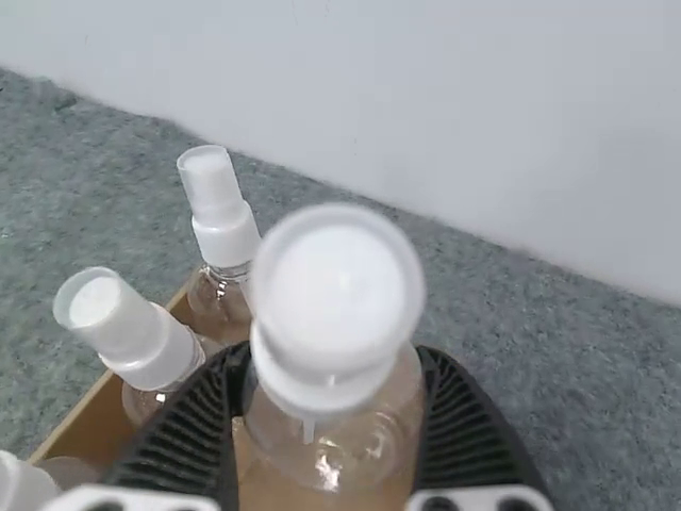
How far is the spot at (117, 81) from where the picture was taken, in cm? About 39.2 cm.
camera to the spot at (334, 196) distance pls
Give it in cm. About 37.2 cm.
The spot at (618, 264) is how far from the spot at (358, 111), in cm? About 20.8 cm.
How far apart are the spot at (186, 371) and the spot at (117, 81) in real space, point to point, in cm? About 32.9 cm.
